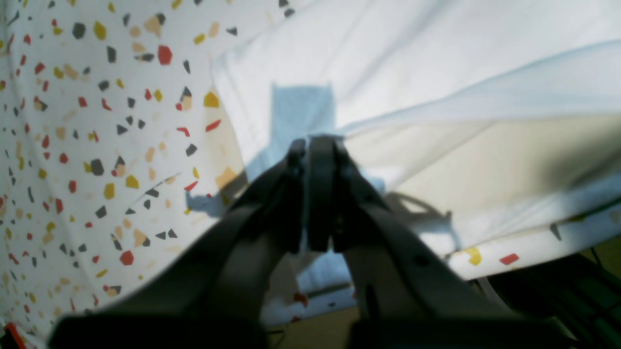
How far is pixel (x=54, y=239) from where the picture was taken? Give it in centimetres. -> 25 centimetres.
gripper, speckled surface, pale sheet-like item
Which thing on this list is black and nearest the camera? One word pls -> Gripper
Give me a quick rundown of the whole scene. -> A dark, blurry gripper reaches in from the bottom over a pale, folded sheet-like item. Around it is a white surface speckled with red, yellow, tan and grey chips, terrazzo style. The lower right corner is dark, with some thin cable-like lines.
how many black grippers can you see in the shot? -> There is one black gripper in view.
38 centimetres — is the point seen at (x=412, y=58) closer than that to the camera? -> Yes.
